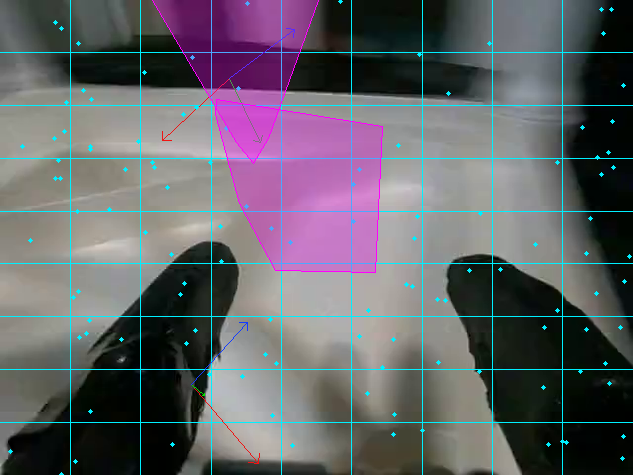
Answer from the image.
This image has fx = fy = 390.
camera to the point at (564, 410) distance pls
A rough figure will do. I'd estimate 6 cm.
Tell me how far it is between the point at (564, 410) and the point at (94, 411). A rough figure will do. My estimate is 7 cm.
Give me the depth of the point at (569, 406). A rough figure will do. Roughly 6 cm.
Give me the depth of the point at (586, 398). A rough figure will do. Depth: 6 cm.
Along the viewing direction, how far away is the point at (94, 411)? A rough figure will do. That's 5 cm.
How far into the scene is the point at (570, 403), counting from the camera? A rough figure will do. Roughly 6 cm from the viewpoint.
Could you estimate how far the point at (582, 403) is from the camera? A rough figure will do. It's roughly 6 cm from the lens.
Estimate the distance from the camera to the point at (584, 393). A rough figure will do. It's roughly 6 cm from the lens.
